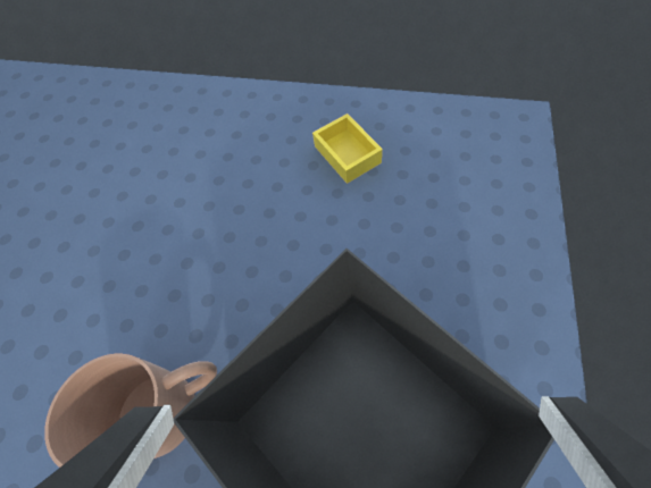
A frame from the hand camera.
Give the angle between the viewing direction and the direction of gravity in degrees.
Approximately 27 deg

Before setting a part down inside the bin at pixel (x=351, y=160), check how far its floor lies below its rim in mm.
Approximately 20 mm

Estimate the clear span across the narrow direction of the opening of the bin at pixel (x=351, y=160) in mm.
Approximately 42 mm

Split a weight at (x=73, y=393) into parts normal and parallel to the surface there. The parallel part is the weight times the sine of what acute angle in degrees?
Approximately 88 deg

